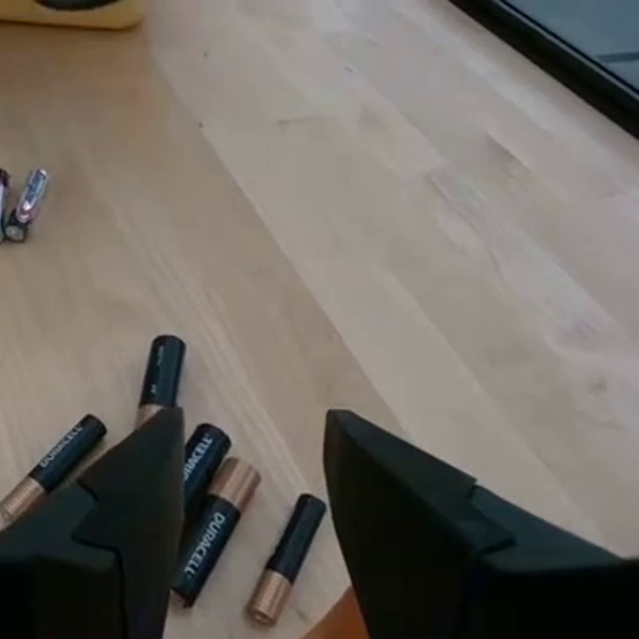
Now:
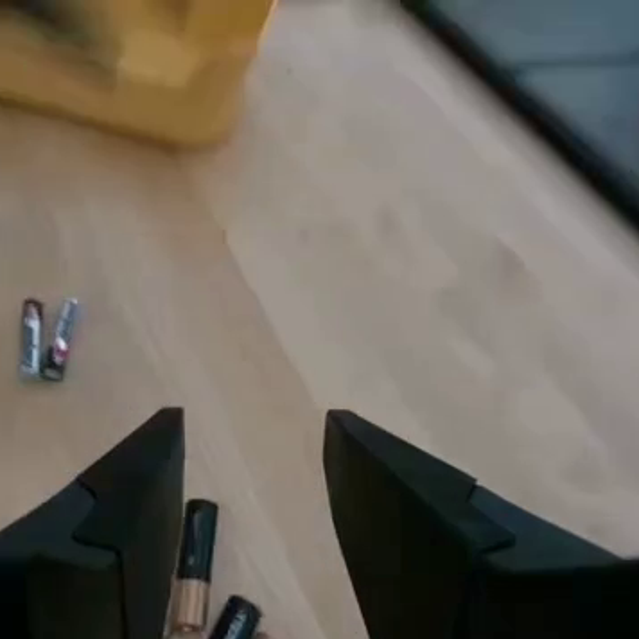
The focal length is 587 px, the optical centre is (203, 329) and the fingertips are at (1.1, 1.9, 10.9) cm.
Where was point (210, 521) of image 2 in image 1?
[177, 355]
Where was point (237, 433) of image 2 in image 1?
[209, 289]
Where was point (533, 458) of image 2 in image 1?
[529, 322]
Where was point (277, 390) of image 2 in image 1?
[252, 255]
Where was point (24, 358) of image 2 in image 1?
out of view
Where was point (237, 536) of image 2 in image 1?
[207, 377]
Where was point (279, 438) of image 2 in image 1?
[253, 295]
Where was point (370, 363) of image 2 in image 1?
[356, 239]
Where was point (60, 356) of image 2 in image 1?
[24, 214]
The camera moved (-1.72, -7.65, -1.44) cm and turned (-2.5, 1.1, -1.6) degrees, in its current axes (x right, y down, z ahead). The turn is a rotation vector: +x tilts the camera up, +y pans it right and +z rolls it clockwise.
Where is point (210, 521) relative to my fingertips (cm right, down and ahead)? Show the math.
Match in image 1: (177, 355)
Lens distortion: small
With the camera's turn undone = (177, 355) rotated by (2.5, -1.1, 1.6) degrees = (165, 328)
Disparity in y = 328 - 521 = -193 px
Pixels from centre = 328 - 329 = -1 px
Depth = (focal length * move down - pixels from centre * move ahead) / disparity = (587 * (-7.65) - (-1) * (-1.44)) / (-193) = (-4490.55 - 1.44) / (-193) = -4491.99 / (-193) = 23.3 cm
Right of the camera = (x - centre x) * depth / focal length = (210 - 203) * 23.3 / 587 = 0.3 cm
Down from the camera = (y - centre y) * depth / focal length = (521 - 329) * 23.3 / 587 = 7.6 cm
Offset = (right, down, depth) - fingertips = (0.3, 7.6, 23.3) - (1.1, 1.9, 10.9) = (-0.8, 5.7, 12.4) cm
Between the fingers? no
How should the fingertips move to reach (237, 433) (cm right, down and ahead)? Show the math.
Match in image 1: (209, 289)
Lens distortion: small
With the camera's turn undone = (209, 289) rotated by (2.5, -1.1, 1.6) degrees = (199, 263)
Disparity in y = 263 - 433 = -170 px
Pixels from centre = 263 - 329 = -66 px
Depth = (focal length * move down - pixels from centre * move ahead) / disparity = (587 * (-7.65) - (-66) * (-1.44)) / (-170) = (-4490.55 - 95.04) / (-170) = -4585.59 / (-170) = 27.0 cm
Right of the camera = (x - centre x) * depth / focal length = (237 - 203) * 27.0 / 587 = 1.6 cm
Down from the camera = (y - centre y) * depth / focal length = (433 - 329) * 27.0 / 587 = 4.8 cm
Offset = (right, down, depth) - fingertips = (1.6, 4.8, 27.0) - (1.1, 1.9, 10.9) = (0.5, 2.9, 16.1) cm
Between the fingers? no
